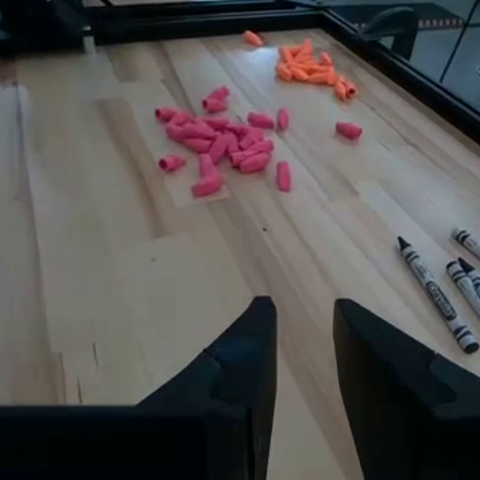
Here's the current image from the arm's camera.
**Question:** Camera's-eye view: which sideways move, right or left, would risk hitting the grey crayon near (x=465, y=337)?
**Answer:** Right.

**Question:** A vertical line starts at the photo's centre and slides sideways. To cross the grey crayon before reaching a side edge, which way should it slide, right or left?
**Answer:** Right.

